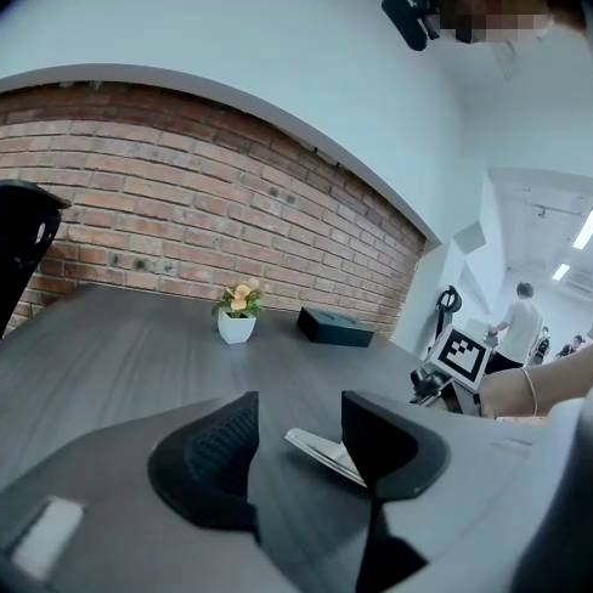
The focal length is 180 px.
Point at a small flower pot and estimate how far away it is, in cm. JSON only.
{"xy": [235, 329], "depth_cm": 39.4}
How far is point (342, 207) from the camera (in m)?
0.751
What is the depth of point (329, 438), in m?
0.233
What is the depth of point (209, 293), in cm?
61.8
